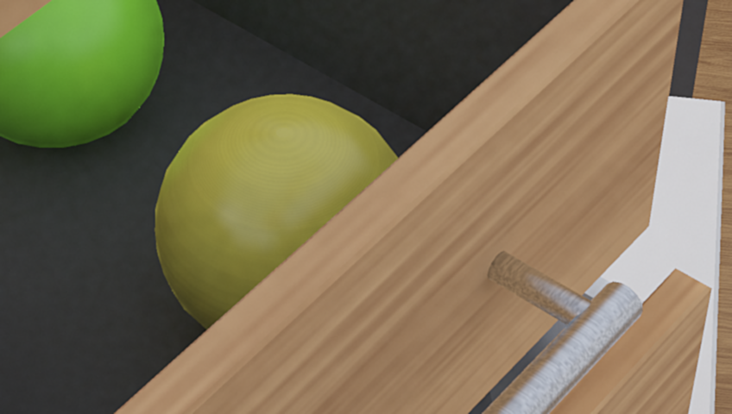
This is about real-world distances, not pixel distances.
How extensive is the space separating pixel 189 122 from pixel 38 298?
3.03 inches

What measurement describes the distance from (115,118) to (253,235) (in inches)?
3.70

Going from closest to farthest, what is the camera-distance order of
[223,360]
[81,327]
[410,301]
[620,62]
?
1. [223,360]
2. [410,301]
3. [620,62]
4. [81,327]

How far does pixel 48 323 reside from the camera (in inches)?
22.36

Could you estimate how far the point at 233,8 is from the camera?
64.5cm

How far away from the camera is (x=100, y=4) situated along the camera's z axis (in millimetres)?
577

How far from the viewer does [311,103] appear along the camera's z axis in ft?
1.76

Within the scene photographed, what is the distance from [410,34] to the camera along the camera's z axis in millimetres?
597

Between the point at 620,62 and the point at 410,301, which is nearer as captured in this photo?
the point at 410,301

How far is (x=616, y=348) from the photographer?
57.6 centimetres

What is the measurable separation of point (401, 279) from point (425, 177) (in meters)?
0.02

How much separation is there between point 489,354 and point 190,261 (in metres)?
0.08

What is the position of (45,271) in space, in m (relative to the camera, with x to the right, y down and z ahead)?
(-0.087, 0.017, 0.581)

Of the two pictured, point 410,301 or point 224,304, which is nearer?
point 410,301

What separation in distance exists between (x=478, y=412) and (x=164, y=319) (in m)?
0.12

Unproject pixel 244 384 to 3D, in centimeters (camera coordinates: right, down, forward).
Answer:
(-2.5, 3.6, 43.8)

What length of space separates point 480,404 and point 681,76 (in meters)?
0.77

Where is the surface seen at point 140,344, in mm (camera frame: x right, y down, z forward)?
(-59, 36, 563)

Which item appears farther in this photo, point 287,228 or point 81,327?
point 81,327

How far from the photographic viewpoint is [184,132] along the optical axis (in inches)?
24.31

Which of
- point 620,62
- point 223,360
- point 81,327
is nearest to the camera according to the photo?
point 223,360

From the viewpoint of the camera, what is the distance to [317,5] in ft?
2.02

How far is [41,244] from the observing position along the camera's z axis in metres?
0.59
